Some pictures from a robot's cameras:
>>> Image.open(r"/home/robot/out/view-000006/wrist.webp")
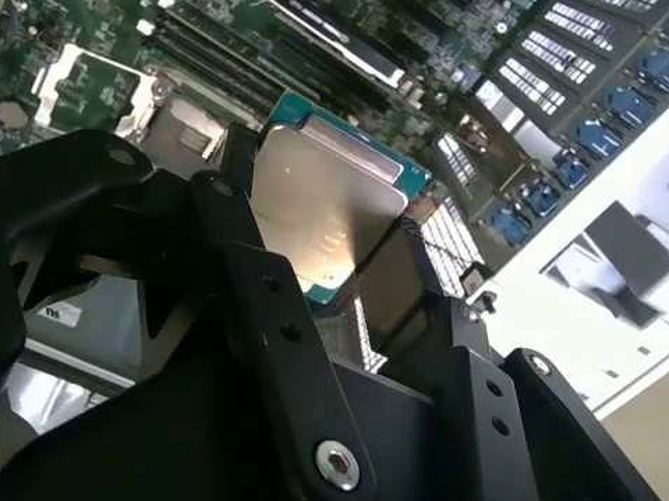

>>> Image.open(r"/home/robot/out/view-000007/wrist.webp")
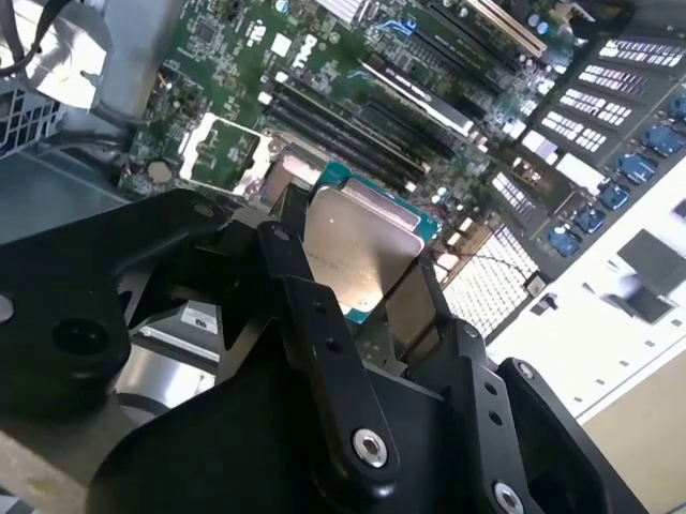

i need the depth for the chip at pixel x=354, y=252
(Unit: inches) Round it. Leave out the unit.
6
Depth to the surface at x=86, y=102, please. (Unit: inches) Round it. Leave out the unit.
11
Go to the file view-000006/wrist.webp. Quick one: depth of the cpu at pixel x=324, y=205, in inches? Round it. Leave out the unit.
6
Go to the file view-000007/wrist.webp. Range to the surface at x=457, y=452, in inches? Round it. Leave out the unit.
3
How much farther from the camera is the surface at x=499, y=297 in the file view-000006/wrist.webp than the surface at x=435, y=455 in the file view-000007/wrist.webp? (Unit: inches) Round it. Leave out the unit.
9
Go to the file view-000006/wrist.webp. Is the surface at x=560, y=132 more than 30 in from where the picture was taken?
no
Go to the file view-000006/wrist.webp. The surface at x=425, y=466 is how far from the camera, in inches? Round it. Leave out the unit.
3
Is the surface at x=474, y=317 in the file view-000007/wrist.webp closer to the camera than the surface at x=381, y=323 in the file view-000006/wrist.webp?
no
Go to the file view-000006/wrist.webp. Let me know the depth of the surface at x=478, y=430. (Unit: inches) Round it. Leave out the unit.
3
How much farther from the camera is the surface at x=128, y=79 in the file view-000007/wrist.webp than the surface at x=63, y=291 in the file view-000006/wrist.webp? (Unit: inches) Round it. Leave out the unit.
10
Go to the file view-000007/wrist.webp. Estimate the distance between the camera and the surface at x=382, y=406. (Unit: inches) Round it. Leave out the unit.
3
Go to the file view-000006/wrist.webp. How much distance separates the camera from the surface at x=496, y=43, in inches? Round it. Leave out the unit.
14
